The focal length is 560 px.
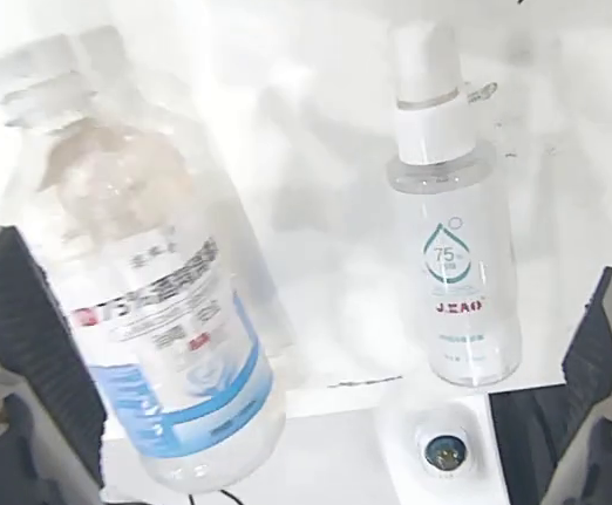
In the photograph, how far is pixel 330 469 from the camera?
1.166 m

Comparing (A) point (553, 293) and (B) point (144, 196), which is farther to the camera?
(A) point (553, 293)

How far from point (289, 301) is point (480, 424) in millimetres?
451

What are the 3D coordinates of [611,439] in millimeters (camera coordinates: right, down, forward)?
(47, 29, 85)

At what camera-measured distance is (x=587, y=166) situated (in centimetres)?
21.5

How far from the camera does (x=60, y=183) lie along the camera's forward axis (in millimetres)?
184

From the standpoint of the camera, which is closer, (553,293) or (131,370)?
(131,370)

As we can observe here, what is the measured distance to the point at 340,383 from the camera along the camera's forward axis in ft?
0.922

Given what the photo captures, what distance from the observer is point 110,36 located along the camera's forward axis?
0.207 m

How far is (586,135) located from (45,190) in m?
0.196

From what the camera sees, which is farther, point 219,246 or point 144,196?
point 219,246

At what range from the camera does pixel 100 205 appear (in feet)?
0.610

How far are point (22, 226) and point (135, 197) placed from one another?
0.037 metres

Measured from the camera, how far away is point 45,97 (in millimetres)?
179

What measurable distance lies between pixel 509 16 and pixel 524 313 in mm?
128

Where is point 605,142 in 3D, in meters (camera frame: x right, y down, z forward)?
(0.115, -0.042, 0.210)

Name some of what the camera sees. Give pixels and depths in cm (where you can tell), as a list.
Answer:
- small spray bottle [456, 257]
- blue label [153, 312]: 19.5 cm

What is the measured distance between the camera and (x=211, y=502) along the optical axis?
1.252 metres
